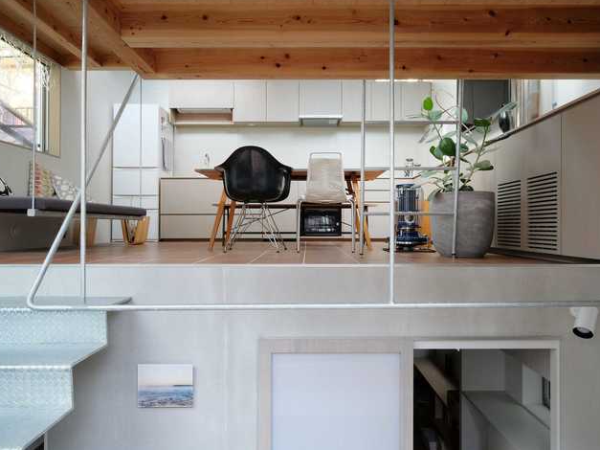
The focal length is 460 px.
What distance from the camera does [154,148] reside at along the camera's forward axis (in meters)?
6.19

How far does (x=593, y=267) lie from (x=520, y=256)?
0.99 m

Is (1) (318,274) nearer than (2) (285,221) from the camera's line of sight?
Yes

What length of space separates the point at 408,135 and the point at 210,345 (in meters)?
5.56

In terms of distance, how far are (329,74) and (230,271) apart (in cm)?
162

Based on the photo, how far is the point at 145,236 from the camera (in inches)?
216

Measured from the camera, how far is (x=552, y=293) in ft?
7.50

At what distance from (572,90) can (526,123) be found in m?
0.50

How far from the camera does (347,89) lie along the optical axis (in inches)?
267

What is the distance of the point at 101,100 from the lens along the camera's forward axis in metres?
5.90

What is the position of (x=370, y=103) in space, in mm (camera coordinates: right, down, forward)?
(1057, -1806, 6821)

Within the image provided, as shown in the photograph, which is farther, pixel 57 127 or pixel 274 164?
pixel 57 127

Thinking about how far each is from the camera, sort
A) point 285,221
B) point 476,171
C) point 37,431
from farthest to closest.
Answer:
point 285,221, point 476,171, point 37,431

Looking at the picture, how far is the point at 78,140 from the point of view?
5.26 m

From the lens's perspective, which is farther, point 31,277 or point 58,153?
point 58,153

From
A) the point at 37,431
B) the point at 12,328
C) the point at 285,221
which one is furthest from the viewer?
the point at 285,221

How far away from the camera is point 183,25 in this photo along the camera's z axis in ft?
8.00

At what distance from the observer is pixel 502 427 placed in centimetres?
349

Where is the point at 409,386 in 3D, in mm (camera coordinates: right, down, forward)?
(570, 841, 2392)

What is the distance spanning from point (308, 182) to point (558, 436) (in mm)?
2386

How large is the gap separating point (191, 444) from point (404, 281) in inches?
54.0

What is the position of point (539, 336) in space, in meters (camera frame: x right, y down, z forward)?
(1.22, 0.57, 2.32)

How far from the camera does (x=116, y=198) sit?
6272mm
